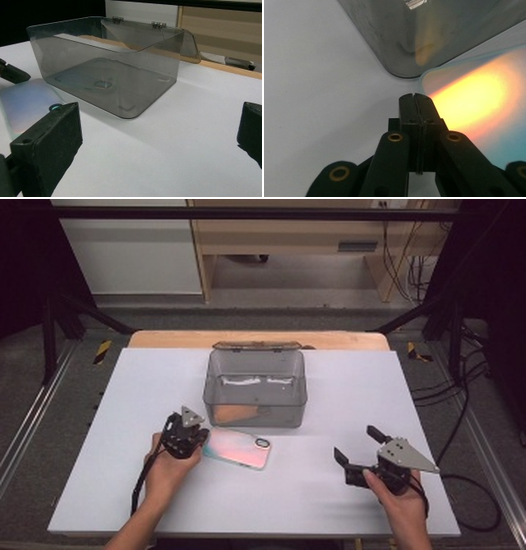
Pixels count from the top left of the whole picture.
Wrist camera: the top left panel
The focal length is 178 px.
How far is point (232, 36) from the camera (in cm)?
124.9
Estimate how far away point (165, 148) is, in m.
0.21
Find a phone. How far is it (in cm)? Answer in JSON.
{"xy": [28, 105], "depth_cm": 27.5}
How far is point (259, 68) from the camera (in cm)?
181.1
